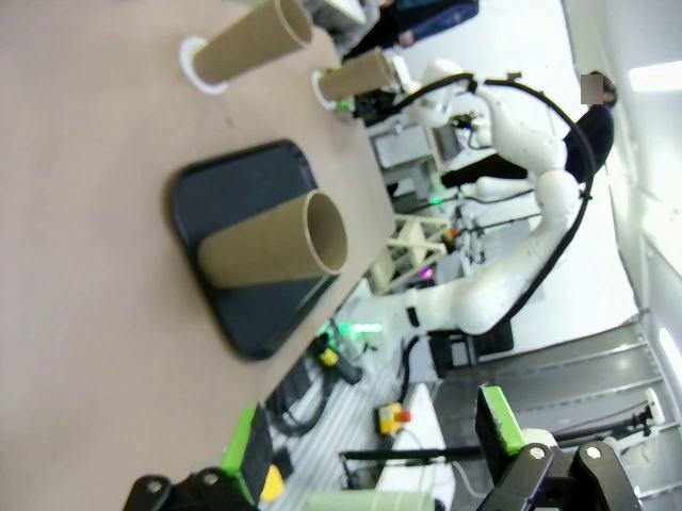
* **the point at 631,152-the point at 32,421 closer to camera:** The point at 32,421
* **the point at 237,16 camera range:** 575 millimeters
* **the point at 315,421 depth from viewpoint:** 816 millimeters
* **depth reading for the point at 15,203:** 243 millimeters
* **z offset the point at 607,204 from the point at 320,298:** 2259 millimeters
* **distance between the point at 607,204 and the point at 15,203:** 3781 millimeters
